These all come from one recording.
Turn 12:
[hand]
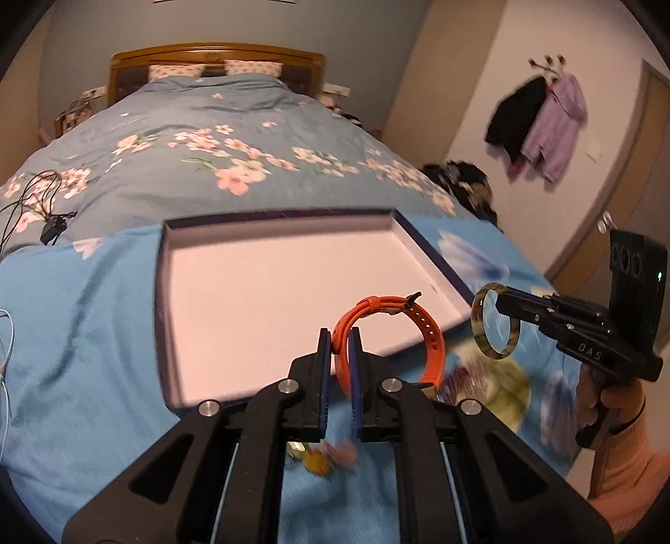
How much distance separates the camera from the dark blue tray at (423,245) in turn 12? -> about 31.5 cm
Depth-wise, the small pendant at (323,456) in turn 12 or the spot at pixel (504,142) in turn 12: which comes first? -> the small pendant at (323,456) in turn 12
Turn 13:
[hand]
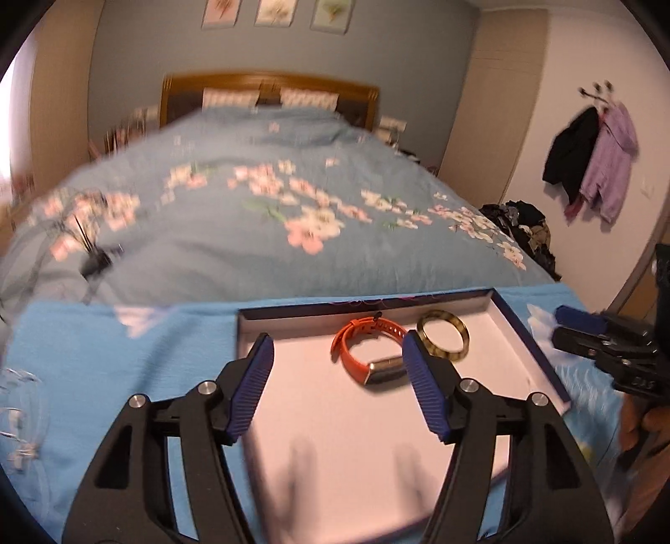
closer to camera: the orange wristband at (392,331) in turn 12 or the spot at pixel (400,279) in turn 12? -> the orange wristband at (392,331) in turn 12
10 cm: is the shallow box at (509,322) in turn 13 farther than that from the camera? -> yes
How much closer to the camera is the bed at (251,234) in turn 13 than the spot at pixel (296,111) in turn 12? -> 86.9 cm
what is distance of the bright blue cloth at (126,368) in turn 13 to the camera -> about 13.7 cm
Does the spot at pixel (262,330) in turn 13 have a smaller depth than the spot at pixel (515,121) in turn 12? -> yes
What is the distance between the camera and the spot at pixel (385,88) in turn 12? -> about 207.2 cm
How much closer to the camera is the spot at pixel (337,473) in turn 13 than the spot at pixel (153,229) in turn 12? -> 11.3 cm
